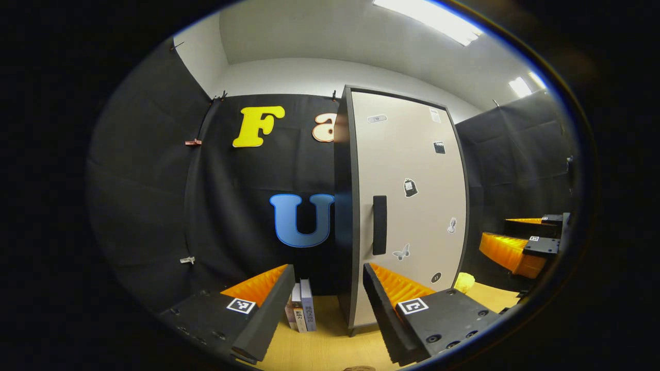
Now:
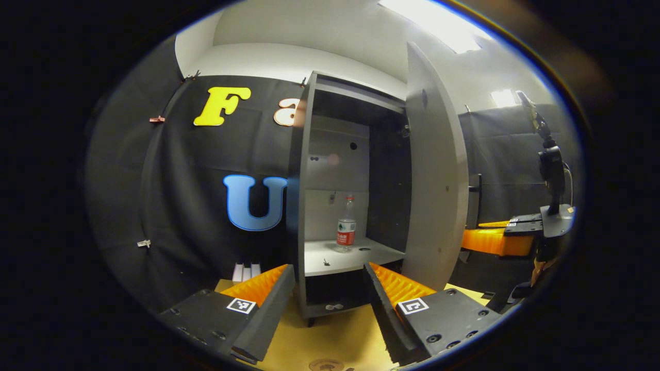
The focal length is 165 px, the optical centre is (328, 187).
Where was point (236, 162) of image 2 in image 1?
[281, 181]
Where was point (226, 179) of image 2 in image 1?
[272, 199]
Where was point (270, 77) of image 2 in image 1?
[300, 93]
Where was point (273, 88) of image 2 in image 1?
[305, 104]
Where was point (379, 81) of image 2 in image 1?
[405, 86]
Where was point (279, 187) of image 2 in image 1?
[325, 204]
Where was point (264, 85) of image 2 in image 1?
[296, 101]
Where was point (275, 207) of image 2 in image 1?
[322, 224]
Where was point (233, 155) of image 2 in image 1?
[277, 175]
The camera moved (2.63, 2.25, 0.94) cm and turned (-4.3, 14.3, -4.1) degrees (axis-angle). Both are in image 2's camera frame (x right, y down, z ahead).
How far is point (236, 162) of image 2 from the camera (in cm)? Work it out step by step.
In image 1: (281, 181)
Lens distortion: too large to triangulate
Depth by eye ~ 70.1 cm
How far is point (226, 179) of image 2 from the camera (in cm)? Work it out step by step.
In image 1: (272, 199)
Lens distortion: too large to triangulate
Depth by eye ~ 67.2 cm
